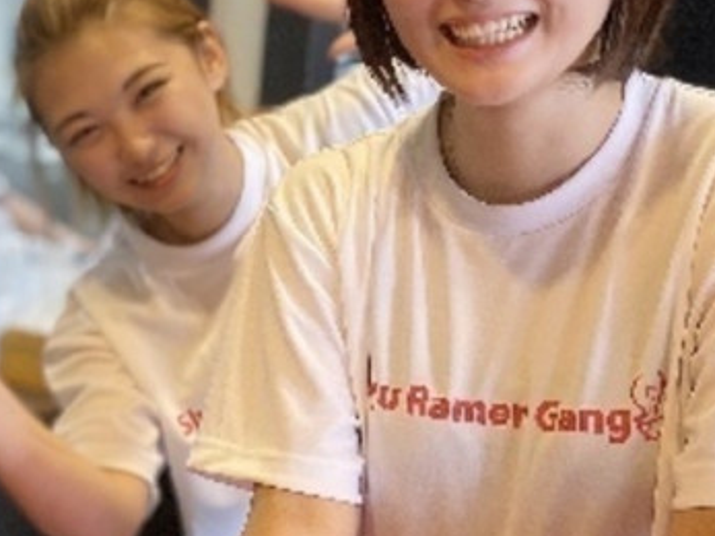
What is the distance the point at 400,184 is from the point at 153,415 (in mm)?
543

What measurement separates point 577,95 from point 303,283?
22 centimetres

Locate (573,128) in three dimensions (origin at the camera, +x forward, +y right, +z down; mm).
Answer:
(1015, 138, -89)

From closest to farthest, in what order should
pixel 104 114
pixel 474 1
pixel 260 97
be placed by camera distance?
pixel 474 1 → pixel 104 114 → pixel 260 97

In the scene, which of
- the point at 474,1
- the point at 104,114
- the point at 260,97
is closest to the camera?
the point at 474,1

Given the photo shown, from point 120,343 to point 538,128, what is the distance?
2.13ft

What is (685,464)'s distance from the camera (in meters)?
0.96

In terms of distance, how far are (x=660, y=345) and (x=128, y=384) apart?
668 mm

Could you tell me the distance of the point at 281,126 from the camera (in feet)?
5.27

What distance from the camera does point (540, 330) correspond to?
3.36 ft

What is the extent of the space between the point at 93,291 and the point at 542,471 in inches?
26.8

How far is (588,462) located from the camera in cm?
102

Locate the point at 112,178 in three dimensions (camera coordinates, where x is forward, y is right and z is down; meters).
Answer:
(1.44, -0.23, -0.08)

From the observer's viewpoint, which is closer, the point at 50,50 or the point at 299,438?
the point at 299,438

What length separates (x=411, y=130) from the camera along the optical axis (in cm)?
109

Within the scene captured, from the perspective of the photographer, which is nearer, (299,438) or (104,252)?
(299,438)

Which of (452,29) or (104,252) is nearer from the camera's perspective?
(452,29)

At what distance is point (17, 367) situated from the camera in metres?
2.13

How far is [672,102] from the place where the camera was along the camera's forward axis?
1054 millimetres

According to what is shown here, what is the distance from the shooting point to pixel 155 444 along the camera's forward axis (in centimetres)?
151

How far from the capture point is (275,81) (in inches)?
98.6

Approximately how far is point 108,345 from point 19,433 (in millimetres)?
152

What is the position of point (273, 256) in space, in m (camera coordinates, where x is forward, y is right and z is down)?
(1.06, -0.06, -0.01)
